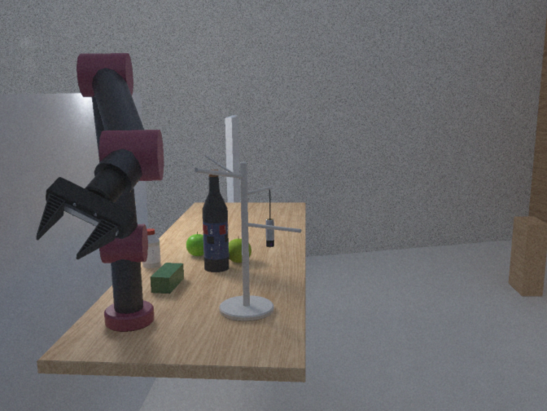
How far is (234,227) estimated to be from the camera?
83.21 inches

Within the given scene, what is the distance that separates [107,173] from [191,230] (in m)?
1.268

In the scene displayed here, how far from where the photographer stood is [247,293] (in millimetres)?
1296

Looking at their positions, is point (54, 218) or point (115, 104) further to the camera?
point (115, 104)

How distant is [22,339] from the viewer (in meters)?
1.467

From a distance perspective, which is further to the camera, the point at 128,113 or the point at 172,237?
the point at 172,237

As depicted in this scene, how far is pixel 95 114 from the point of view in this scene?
1.076m

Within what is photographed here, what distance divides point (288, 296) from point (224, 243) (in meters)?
0.289

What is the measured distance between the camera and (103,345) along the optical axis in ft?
3.721

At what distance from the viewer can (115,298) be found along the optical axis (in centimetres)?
121.1

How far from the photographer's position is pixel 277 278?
1.538 m

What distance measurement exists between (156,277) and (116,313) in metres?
0.221

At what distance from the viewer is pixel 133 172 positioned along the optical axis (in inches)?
33.43

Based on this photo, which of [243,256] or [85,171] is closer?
[243,256]

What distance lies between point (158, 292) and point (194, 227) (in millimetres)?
705

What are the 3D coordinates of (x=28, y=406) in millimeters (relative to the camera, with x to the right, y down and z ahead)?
(-697, 570, 1498)

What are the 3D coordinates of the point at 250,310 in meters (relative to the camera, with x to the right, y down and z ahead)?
(-0.056, 0.250, 1.280)
